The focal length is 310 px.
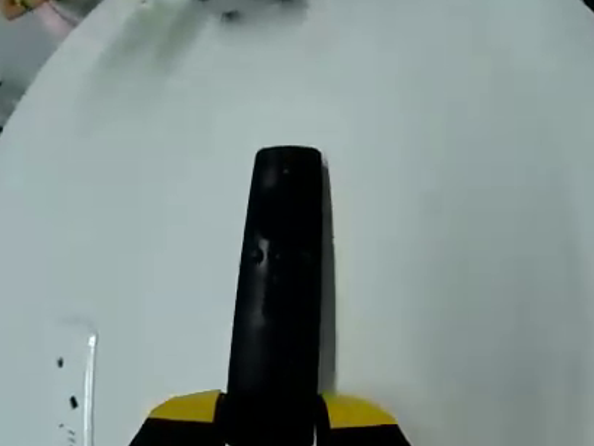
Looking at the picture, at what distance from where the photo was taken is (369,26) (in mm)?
222

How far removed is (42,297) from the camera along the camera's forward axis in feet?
0.652

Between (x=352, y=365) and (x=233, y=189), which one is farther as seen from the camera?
(x=233, y=189)

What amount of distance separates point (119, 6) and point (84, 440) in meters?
0.794

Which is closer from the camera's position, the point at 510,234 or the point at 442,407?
the point at 442,407

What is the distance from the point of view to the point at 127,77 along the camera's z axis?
0.958 feet

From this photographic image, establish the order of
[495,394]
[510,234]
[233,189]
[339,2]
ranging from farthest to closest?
[339,2], [233,189], [510,234], [495,394]

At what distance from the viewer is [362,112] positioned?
0.608 feet

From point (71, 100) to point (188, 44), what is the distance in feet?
0.679

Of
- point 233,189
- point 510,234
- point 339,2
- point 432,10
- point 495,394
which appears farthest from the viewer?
point 339,2

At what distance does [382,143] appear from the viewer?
0.173 m

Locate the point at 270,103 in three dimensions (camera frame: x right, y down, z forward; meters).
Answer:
(-0.018, -0.085, 0.207)

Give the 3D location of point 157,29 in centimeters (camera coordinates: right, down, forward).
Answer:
(-18.5, -27.2, 33.1)

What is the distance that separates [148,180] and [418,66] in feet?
0.714

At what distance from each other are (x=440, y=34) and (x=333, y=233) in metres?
0.199

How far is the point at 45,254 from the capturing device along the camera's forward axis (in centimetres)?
21.7

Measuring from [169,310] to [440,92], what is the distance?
8.77 inches

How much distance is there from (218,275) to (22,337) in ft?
0.764

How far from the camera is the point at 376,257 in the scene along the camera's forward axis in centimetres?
14.9

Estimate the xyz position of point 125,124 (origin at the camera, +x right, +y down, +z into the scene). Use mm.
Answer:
(-162, -97, 250)

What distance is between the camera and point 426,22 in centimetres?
21.1

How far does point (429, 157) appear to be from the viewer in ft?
0.533

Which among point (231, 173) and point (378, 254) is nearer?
point (378, 254)
